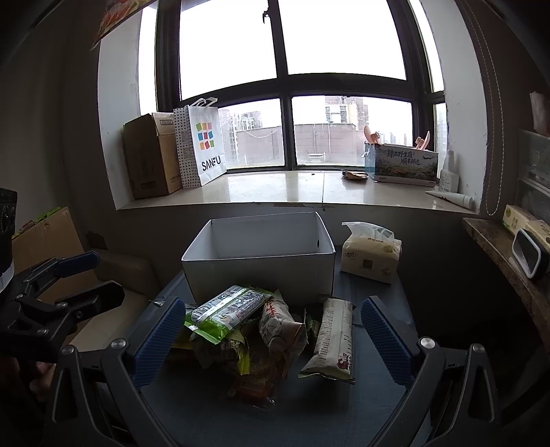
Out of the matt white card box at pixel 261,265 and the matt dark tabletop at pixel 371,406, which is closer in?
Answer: The nearer one is the matt dark tabletop.
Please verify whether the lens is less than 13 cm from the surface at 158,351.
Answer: yes
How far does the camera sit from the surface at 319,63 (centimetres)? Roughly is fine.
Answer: About 79 cm from the camera.
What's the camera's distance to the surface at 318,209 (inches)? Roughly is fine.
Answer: It's 23 in away.
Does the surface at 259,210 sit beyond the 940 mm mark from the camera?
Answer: no
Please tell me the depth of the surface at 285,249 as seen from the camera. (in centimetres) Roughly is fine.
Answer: About 58 cm from the camera.
